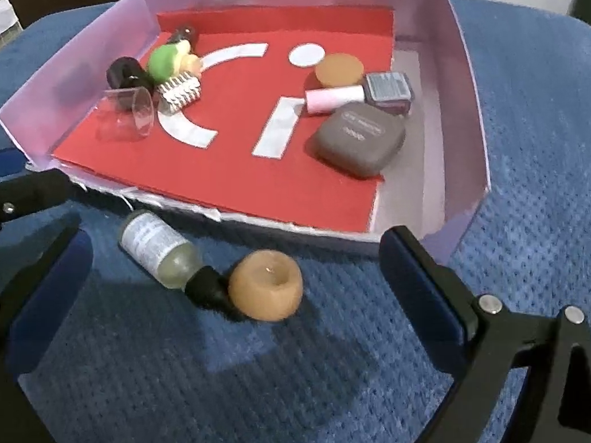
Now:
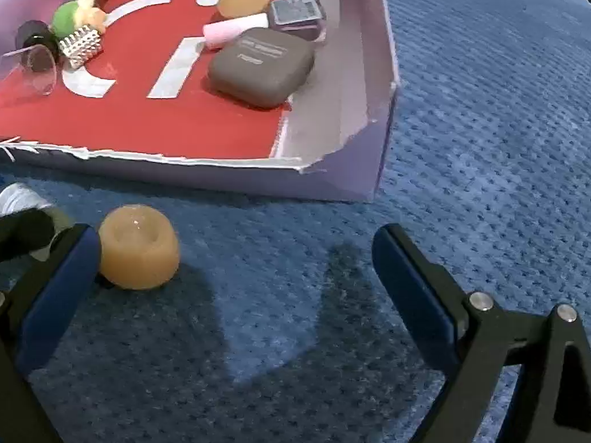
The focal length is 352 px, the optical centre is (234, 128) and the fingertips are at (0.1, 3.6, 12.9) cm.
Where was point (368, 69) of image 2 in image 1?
[447, 147]
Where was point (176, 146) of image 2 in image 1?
[289, 211]
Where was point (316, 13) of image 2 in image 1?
[406, 92]
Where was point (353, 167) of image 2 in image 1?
[442, 243]
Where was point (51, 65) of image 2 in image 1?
[148, 106]
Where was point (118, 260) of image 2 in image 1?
[253, 295]
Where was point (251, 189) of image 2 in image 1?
[352, 250]
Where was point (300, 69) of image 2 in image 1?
[394, 145]
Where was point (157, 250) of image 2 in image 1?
[286, 290]
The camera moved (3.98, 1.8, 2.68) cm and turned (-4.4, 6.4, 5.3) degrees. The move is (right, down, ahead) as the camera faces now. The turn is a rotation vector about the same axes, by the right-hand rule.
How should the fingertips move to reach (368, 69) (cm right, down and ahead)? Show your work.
Match in image 1: (447, 147)
Lens distortion: too large to triangulate
Estimated depth ≈ 17.3 cm
Right of the camera ≈ 7.0 cm
Down from the camera ≈ -3.1 cm
From the fingertips = (right, down, depth) − fingertips = (7.0, -3.1, 17.3) − (0.1, 3.6, 12.9) = (6.9, -6.7, 4.4) cm
Would closing now pinch that exact spot? no
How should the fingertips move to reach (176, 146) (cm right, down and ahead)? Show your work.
Match in image 1: (289, 211)
Lens distortion: small
Without the rotation = (289, 211) rotated by (4.4, -6.4, -5.3) degrees = (255, 179)
Disparity in x = 255 − 176 = 79 px
Pixels from centre = 255 − 234 = 21 px
Depth = (focal length × move right − pixels from centre × move ahead) / disparity = (352 × 3.98 − 21 × 2.68) / 79 = (1400.96 − 56.28) / 79 = 1344.68 / 79 = 17.0 cm
Right of the camera = (x − centre x) × depth / focal length = (176 − 234) × 17.0 / 352 = -2.8 cm
Down from the camera = (y − centre y) × depth / focal length = (146 − 128) × 17.0 / 352 = 0.9 cm
From the fingertips = (right, down, depth) − fingertips = (-2.8, 0.9, 17.0) − (0.1, 3.6, 12.9) = (-2.9, -2.7, 4.1) cm
Would closing now pinch that exact spot? no
